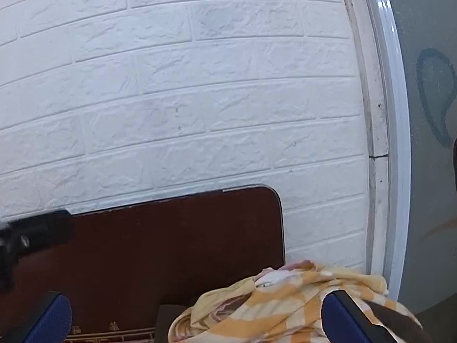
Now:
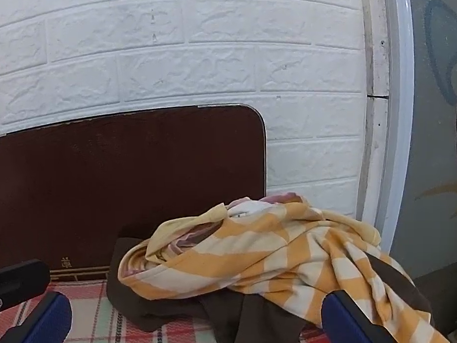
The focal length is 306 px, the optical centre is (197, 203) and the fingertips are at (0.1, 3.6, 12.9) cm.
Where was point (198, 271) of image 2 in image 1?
[234, 334]
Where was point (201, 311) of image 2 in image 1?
out of view
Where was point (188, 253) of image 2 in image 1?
[226, 321]
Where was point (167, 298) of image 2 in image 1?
out of view
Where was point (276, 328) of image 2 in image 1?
out of view
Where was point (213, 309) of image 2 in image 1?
out of view
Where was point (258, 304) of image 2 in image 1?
out of view
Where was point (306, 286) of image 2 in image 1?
[321, 337]
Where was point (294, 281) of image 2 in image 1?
[311, 334]
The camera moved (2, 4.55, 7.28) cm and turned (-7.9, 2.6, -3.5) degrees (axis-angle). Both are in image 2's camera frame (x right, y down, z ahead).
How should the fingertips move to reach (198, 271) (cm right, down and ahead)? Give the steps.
In image 1: (234, 334)
Lens distortion: too large to triangulate
Depth by eye ≈ 32.5 cm
Right of the camera ≈ 0.1 cm
Down from the camera ≈ 7.4 cm
From the fingertips = (right, down, depth) - fingertips = (0.1, 7.4, 32.5) - (0.1, 3.6, 12.9) = (0.0, 3.8, 19.6) cm
Would closing now pinch that exact spot? no
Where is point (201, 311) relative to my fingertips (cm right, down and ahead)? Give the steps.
In image 1: out of view, so can't triangulate
Depth by eye ≈ 34.5 cm
Right of the camera ≈ 0.4 cm
Down from the camera ≈ 12.7 cm
From the fingertips = (right, down, depth) - fingertips = (0.4, 12.7, 34.5) - (0.1, 3.6, 12.9) = (0.3, 9.1, 21.6) cm
Would closing now pinch that exact spot? no
